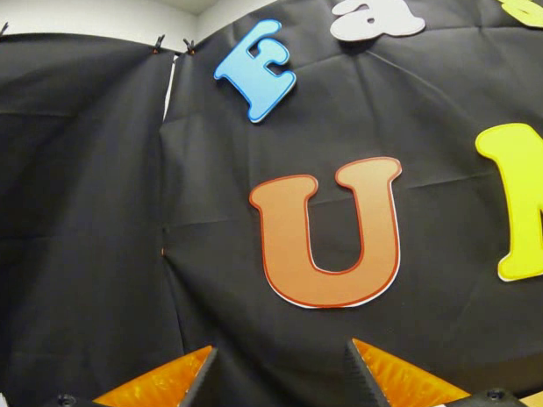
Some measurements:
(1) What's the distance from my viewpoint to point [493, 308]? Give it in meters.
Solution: 0.302 meters
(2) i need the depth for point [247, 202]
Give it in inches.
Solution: 23.4 inches
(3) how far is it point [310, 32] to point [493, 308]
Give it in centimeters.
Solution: 77.1 centimeters
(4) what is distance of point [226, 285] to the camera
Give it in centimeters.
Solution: 54.6 centimeters
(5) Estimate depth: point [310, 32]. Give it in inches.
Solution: 22.6 inches
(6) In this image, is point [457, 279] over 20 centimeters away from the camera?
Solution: yes
